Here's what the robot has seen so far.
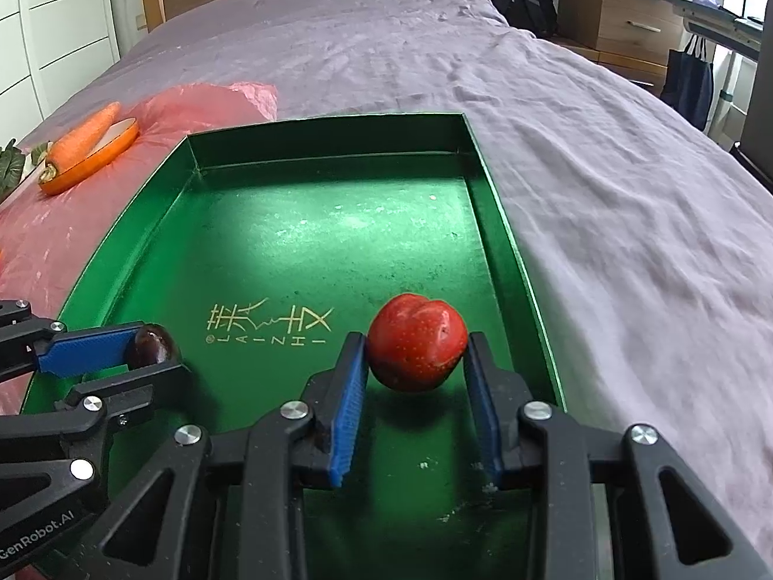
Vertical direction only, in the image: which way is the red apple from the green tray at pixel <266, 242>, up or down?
down
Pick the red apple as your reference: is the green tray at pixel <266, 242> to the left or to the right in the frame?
left
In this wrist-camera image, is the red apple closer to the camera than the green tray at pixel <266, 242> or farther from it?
closer
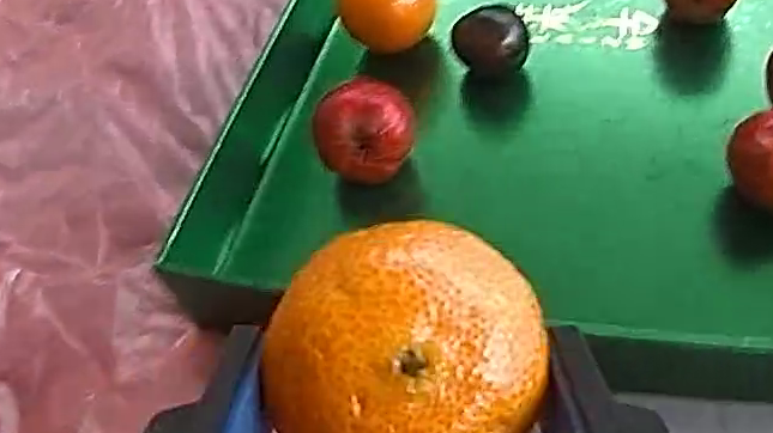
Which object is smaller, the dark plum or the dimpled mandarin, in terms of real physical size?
the dark plum
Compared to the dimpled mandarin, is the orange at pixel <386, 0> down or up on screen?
up
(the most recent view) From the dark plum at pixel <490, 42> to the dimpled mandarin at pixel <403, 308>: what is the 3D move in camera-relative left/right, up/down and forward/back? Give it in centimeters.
left by 3.0 centimeters; down by 6.0 centimeters; back by 15.2 centimeters
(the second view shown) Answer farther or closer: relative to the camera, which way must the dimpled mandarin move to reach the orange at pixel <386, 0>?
farther
